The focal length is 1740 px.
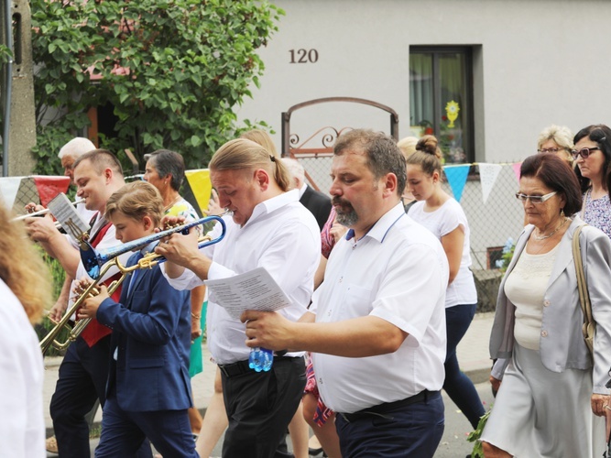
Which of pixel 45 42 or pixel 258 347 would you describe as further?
pixel 45 42

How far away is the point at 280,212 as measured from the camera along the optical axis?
25.2 ft

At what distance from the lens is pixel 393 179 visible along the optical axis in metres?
6.44

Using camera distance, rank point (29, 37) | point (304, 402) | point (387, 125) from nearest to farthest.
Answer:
1. point (304, 402)
2. point (29, 37)
3. point (387, 125)

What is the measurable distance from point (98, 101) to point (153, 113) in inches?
23.8

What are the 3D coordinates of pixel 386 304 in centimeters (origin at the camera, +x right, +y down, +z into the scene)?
(27, 26, 588)

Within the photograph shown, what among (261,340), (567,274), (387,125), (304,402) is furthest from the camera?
(387,125)

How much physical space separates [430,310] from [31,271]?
6.98ft

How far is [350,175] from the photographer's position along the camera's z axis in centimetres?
635

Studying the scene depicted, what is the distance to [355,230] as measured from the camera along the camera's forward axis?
655 cm

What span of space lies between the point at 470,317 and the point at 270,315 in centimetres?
599

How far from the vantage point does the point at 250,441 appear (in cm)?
752

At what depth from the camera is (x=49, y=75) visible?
18.0m

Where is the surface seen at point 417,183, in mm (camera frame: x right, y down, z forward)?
(757, -307, 11785)

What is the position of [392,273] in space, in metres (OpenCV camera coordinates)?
(0.30, 0.15, 6.06)

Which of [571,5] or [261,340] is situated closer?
[261,340]

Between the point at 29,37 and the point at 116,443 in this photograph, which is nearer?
the point at 116,443

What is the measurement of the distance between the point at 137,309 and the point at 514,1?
16425 millimetres

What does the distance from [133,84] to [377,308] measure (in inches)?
482

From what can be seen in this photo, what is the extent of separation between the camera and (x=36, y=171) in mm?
17776

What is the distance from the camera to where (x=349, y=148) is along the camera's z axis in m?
6.39

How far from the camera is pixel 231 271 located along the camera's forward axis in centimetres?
695

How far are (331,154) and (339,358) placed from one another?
13.4m
